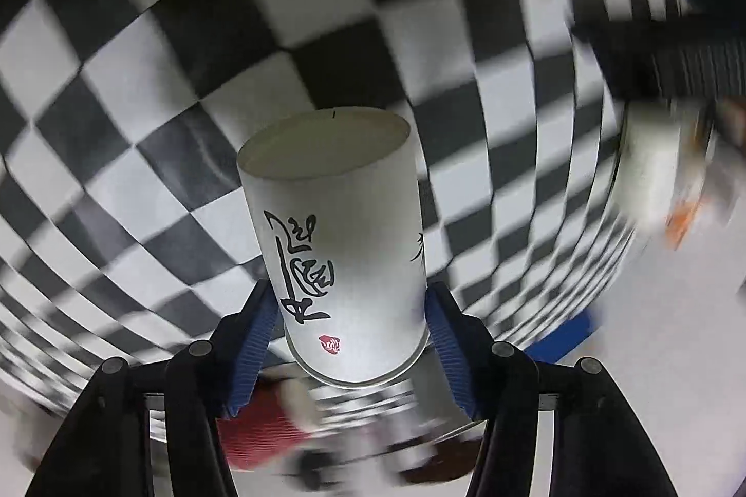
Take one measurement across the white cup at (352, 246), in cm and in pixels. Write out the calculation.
True size ≈ 5.0 cm
Opposite edges: (264, 261), (421, 235)
Apparent size = sqrt((421 - 264)^2 + (261 - 235)^2) = 159 px
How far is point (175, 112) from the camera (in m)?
0.111
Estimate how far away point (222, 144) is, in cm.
12.5
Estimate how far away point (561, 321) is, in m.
0.434
